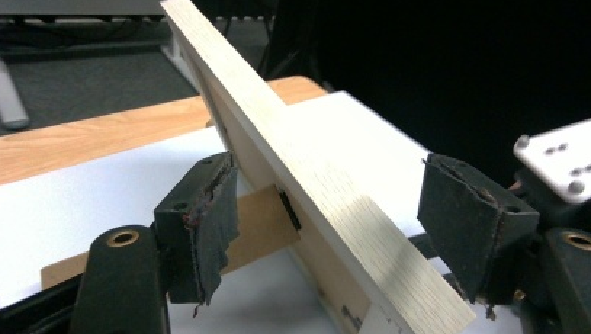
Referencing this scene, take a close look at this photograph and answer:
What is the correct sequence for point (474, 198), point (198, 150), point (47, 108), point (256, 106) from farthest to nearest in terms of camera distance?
point (47, 108) > point (198, 150) > point (256, 106) > point (474, 198)

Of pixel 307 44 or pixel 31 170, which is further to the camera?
pixel 307 44

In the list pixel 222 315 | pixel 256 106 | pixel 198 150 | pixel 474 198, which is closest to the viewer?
pixel 474 198

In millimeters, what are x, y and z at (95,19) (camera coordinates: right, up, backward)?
(-1151, 848, -1813)

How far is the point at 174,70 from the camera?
1.702 meters

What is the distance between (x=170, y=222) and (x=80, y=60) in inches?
74.63

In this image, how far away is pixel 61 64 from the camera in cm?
149.7

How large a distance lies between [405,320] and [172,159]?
33.3cm

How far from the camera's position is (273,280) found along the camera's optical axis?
288 millimetres

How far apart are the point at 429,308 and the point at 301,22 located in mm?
1625

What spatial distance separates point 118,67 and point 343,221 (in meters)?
1.819

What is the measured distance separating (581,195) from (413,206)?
24.3 centimetres

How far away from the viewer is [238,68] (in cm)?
16.3

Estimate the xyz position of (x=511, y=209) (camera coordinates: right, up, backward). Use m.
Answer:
(0.049, -0.010, -0.070)

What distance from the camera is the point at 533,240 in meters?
0.069

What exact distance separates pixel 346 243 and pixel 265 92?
8.3cm

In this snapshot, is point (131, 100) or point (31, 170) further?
point (131, 100)

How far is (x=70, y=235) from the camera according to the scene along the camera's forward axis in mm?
273

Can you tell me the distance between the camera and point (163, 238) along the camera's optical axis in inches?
2.84

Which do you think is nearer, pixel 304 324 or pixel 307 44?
pixel 304 324

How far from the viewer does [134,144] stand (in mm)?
398

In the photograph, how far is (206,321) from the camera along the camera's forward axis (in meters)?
0.250

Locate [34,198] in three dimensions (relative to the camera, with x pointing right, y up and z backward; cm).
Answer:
(-24.0, -2.9, -29.1)
